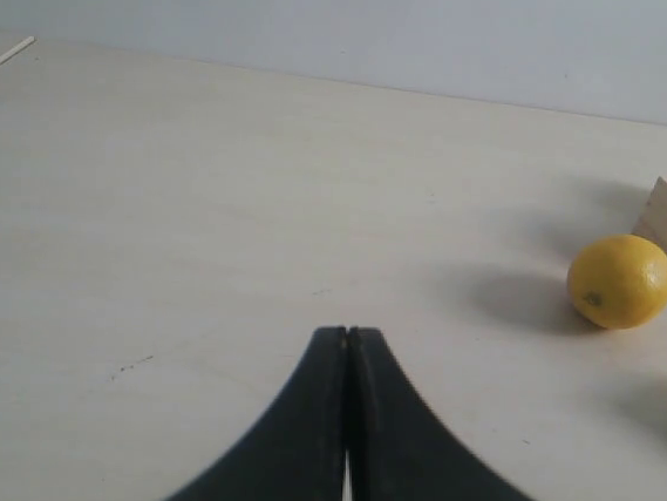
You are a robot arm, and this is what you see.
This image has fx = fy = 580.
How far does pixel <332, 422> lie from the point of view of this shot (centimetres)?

8.2 centimetres

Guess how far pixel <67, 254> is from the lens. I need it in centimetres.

39.1 centimetres

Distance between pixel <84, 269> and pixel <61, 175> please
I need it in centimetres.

11.7 centimetres

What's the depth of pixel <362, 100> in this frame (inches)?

24.8 inches

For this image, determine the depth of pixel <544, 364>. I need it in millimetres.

359 millimetres

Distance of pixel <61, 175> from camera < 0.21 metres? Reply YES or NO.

NO

